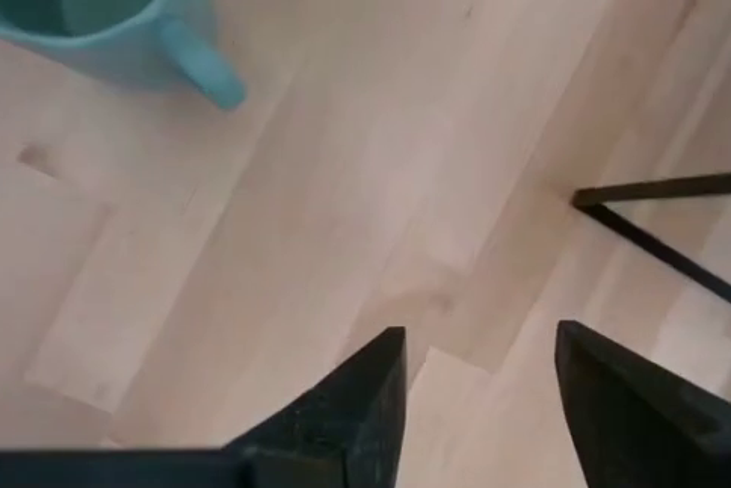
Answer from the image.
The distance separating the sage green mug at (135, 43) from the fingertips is 16 cm.
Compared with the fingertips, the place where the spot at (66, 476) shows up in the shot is lower.
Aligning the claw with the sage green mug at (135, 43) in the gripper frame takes 11 cm left and 7 cm up.
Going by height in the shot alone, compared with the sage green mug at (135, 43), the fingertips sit lower.
